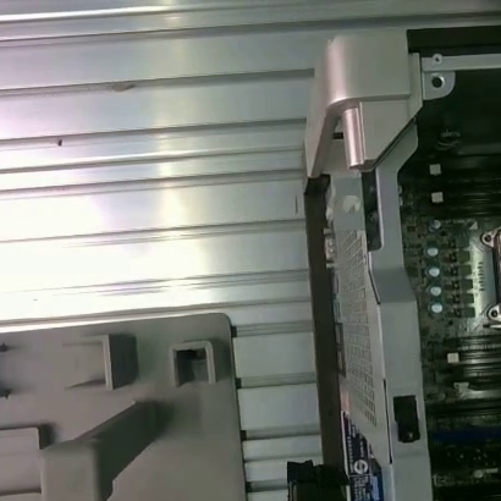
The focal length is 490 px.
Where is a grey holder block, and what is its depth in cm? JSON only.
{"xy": [104, 359], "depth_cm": 32.5}
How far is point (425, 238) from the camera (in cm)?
35.7
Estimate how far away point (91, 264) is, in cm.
37.1
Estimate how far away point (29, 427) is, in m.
0.351
